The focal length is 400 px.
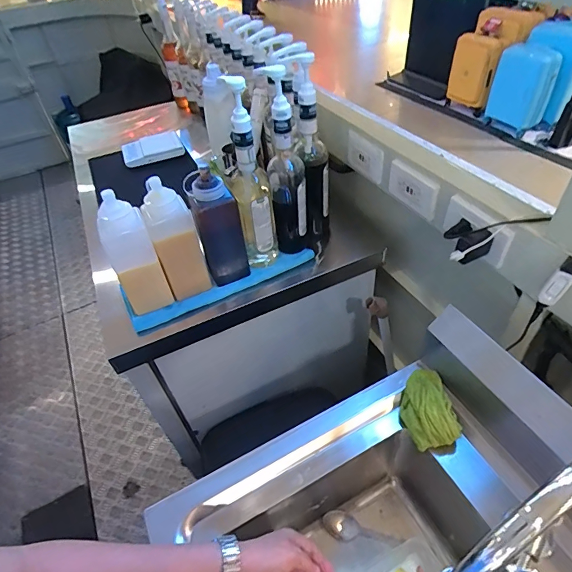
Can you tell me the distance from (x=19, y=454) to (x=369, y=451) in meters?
1.45

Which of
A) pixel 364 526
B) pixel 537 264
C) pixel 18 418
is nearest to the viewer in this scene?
pixel 537 264

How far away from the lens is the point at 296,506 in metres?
0.58

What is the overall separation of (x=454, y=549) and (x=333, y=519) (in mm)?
191

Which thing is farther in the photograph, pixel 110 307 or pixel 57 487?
pixel 110 307

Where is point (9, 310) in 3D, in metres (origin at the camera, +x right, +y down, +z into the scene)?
(-1.370, 0.122, 1.988)

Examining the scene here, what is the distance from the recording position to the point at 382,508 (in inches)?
27.31

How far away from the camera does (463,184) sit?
3.199 feet

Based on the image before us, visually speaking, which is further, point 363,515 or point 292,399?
point 292,399

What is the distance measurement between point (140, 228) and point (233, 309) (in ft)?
0.78

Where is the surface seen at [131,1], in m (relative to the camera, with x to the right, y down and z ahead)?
(-0.834, -1.539, 2.145)

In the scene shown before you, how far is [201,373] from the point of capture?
2.917 feet

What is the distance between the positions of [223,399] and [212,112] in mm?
747

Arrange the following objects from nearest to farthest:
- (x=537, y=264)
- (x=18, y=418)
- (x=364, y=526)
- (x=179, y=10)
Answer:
1. (x=537, y=264)
2. (x=364, y=526)
3. (x=179, y=10)
4. (x=18, y=418)

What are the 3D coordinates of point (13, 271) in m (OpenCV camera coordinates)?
(-1.502, -0.081, 2.210)

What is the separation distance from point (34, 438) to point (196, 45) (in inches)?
60.28

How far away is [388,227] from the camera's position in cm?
92.9

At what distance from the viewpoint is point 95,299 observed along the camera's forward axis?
2.04 m

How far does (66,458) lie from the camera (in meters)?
1.45

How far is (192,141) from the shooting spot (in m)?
1.80

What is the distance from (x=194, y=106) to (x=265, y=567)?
60.19 inches

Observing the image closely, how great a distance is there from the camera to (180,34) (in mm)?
1358

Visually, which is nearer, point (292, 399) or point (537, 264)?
point (537, 264)
